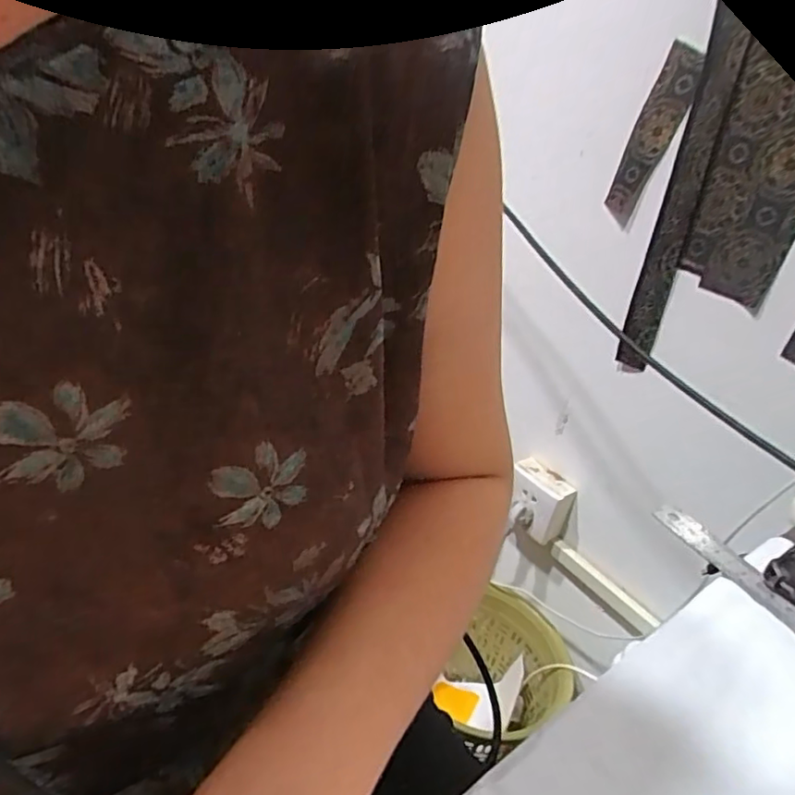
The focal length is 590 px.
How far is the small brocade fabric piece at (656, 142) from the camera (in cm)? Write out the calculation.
Opposite edges: (695, 47), (613, 218)
Physical size ≈ 21.3 cm
Apparent size = sqrt((695 - 613)^2 + (218 - 47)^2) = 190 px
Distance from the camera = focal length * physical size / apparent size = 590 * 21.3 / 190 = 66.1 cm
